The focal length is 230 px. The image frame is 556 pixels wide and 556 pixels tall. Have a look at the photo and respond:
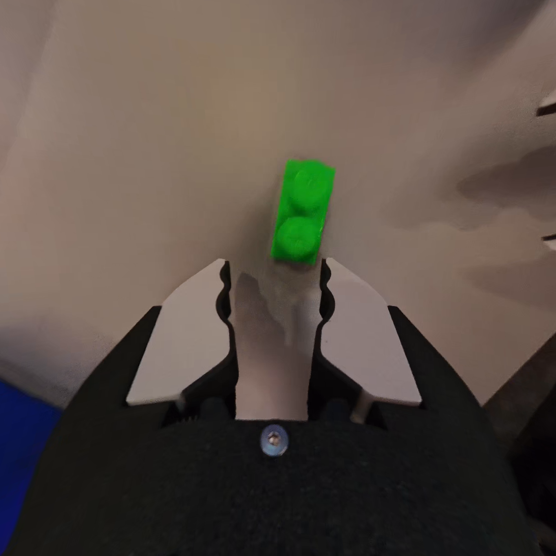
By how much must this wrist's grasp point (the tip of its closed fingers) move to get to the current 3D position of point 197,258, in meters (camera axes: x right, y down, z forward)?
(-0.061, -0.005, 0.037)

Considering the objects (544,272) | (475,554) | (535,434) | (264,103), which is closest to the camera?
(475,554)

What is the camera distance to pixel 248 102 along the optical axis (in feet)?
0.51

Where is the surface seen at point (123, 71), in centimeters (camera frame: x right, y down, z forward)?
(-10.0, -13.4, 15.2)

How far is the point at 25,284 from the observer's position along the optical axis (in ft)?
0.61

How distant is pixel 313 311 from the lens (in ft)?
0.62

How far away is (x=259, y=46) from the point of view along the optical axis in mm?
147

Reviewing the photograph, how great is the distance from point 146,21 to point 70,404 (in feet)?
0.70

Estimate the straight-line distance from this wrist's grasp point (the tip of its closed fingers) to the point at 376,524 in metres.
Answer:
0.12

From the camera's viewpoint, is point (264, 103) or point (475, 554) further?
point (264, 103)

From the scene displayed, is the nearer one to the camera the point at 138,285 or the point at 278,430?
the point at 278,430

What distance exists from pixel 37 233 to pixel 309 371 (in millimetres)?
239

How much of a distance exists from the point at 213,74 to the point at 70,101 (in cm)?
9.9

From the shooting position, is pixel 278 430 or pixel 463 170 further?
pixel 463 170

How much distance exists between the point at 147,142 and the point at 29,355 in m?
0.21

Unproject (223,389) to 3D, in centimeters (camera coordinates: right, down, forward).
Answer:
(-1.7, 3.5, 7.2)

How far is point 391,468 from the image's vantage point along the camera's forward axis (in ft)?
0.15

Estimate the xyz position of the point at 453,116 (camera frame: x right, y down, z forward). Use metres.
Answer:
(0.117, -0.107, 0.155)

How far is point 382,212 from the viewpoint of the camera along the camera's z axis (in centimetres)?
17.0

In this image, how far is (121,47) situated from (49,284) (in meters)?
0.18

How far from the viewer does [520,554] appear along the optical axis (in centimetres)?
3.8

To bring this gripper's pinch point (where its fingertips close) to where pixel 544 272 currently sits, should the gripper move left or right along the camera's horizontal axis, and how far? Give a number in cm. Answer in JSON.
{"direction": "right", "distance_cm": 20.4}

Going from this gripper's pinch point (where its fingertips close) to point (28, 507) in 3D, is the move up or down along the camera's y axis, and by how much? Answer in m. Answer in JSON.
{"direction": "down", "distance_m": 0.052}

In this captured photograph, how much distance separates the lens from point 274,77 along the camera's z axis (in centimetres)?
15.2

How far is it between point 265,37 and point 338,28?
4.5 centimetres

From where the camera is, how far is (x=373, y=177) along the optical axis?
0.16 meters

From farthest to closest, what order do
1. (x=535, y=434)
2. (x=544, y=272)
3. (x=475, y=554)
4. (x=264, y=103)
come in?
1. (x=535, y=434)
2. (x=544, y=272)
3. (x=264, y=103)
4. (x=475, y=554)
